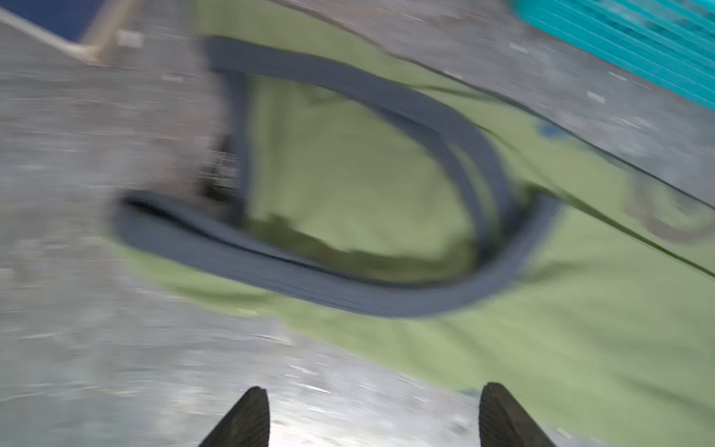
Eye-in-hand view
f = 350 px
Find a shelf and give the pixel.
Not visible
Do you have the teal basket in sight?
Yes
